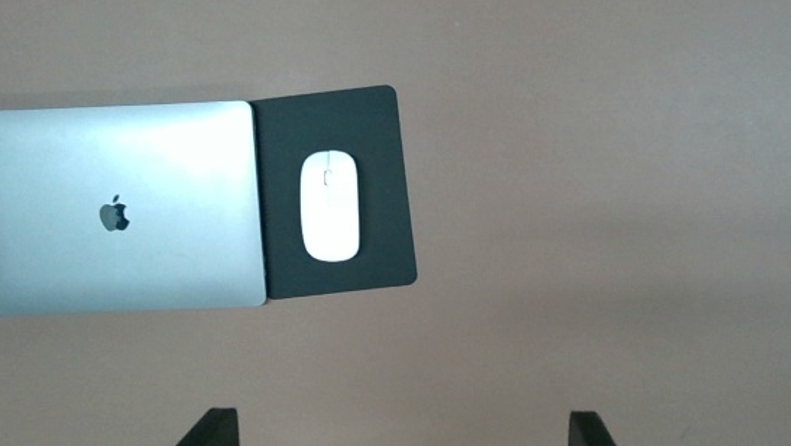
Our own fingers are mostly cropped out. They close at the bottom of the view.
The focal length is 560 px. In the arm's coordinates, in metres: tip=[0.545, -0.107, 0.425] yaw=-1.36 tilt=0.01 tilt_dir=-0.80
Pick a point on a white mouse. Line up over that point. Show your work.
White mouse: pixel (328, 200)
Spot straight below the gripper: (424, 254)
Offset right in the image ≈ -0.096 m
Offset up in the image ≈ 0.059 m
Image right, in the arm's axes = (cos(yaw), sin(yaw)) = (cos(-1.36), sin(-1.36)) = (0.209, -0.978)
Image up, in the arm's axes = (-sin(yaw), cos(yaw)) = (0.978, 0.209)
Move = offset right × image right + offset up × image up = -0.096 × (0.209, -0.978) + 0.059 × (0.978, 0.209) = (0.038, 0.106) m
Goal = tip + move = (0.545, -0.107) + (0.038, 0.106) = (0.583, -0.001) m
Length of the move = √(0.038² + 0.106²) = 0.113 m
Lined up to begin with (within 0.02 m)? 0.113 ≥ 0.02, so no
